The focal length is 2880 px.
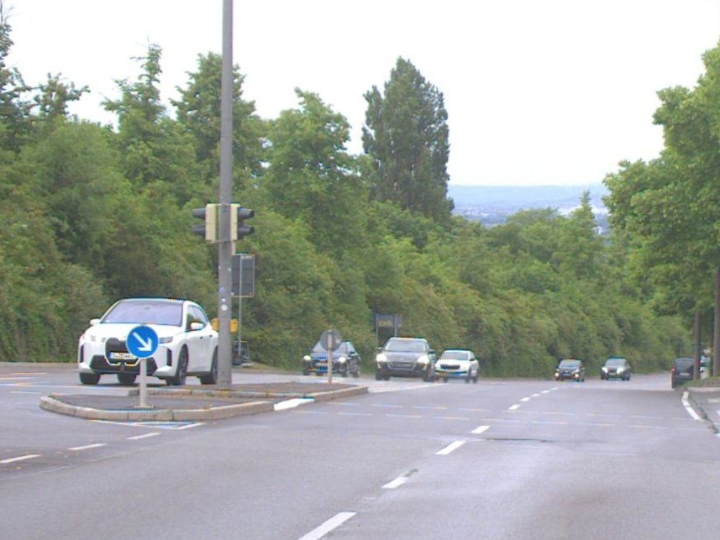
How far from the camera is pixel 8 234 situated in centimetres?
7699

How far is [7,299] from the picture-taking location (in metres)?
77.2

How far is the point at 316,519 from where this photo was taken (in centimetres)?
2001

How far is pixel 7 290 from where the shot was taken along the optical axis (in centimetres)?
7724
